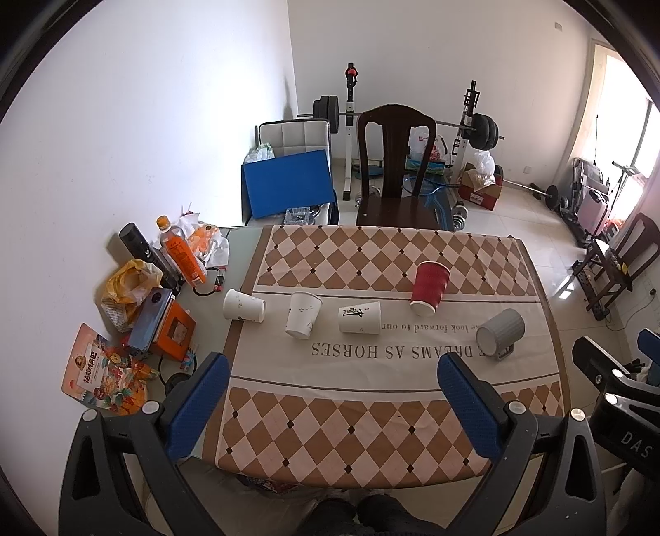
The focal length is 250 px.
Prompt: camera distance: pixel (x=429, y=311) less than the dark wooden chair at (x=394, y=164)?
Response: Yes

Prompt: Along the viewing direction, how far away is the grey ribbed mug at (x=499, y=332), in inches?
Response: 18.0 in

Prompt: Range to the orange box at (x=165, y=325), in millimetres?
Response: 462 mm

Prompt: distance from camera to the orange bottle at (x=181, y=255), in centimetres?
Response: 55.3 cm

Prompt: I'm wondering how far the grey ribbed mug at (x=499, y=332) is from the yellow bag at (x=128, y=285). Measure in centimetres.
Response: 85.2 cm

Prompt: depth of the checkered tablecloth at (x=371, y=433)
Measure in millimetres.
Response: 430 mm

